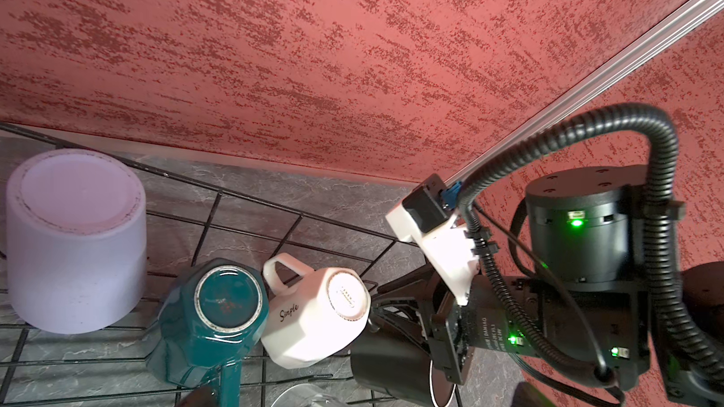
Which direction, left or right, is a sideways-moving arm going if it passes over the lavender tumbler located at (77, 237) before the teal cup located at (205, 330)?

right

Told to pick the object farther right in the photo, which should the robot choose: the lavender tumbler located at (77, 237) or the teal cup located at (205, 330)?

the teal cup

